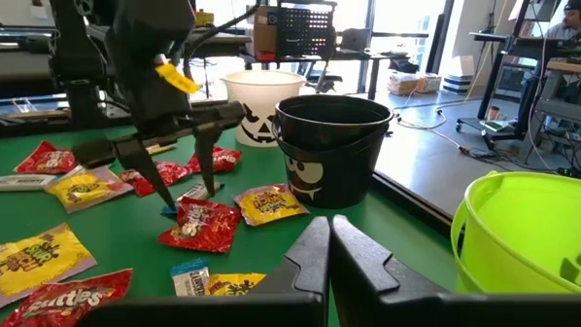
Q: is the claw on the right of the red candy packet at 209,219?
A: yes
Q: Image-space vertical direction needed to move the red squarish packet at 42,321 onto the red candy packet at 209,219: up or down?
A: up
Q: Does the green bucket at 530,214 lie to the left of the gripper?
A: no
Q: The red squarish packet at 42,321 doesn't move. Which way, right or left, does the red candy packet at 209,219 need to travel in the image to reach it?
A: left
Q: Does moving the gripper forward 0.5 meters result in the fingertips passing the red candy packet at 209,219?
A: yes
Q: Seen from the camera, does the red candy packet at 209,219 appear closer or farther than the red squarish packet at 42,321?
A: farther
